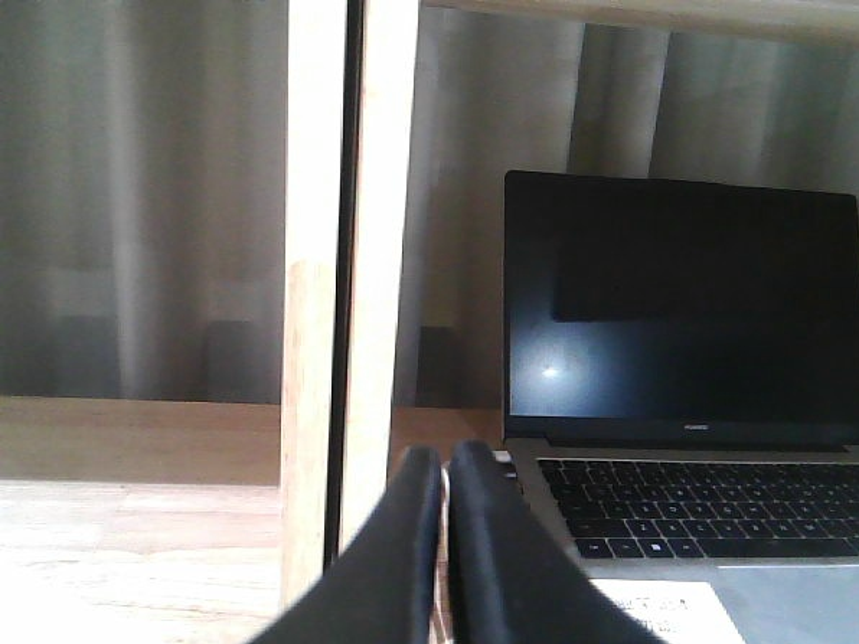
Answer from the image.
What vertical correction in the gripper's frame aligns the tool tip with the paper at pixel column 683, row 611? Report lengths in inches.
8.4 in down

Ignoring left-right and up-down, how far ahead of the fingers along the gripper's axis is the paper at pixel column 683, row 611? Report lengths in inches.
7.5 in

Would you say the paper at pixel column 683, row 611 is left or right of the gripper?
right

